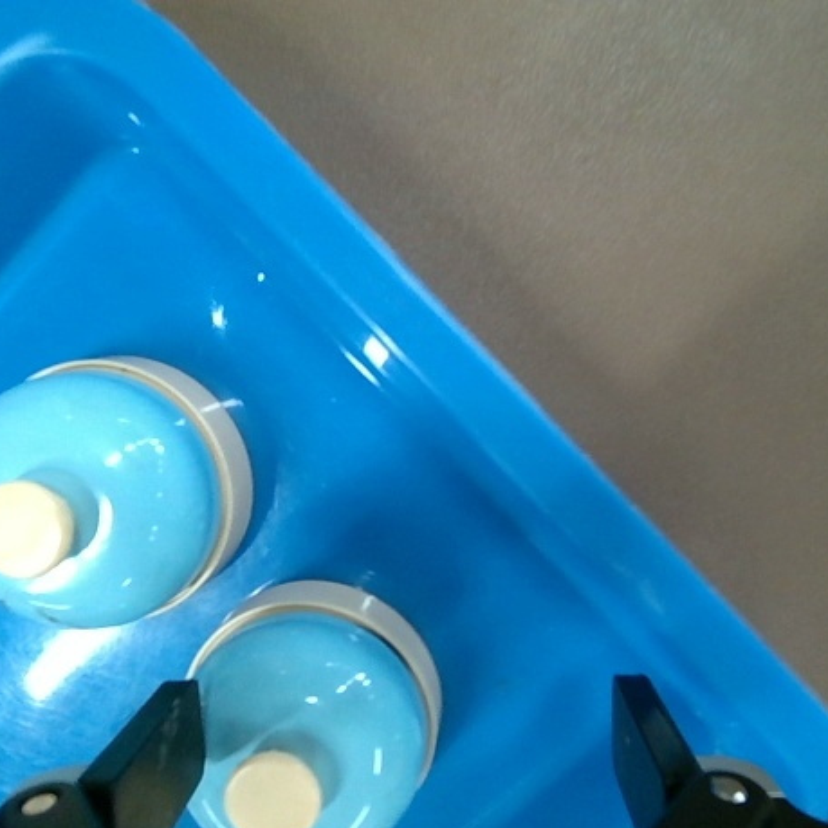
In the camera image, which side of the tray at <82, 197> is the gripper on: left or right?
=> right
Determine whether the tray at <82, 197> is down or up from the cream button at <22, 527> in the image.
=> up
Should the cream button go left or right, in this view, to end up in line with the gripper?
=> right
Picture the gripper moving 4 centimeters forward the way it points: would its fingertips end up past the tray at <82, 197>? Write 1 for yes and 0 for no.
=> 1
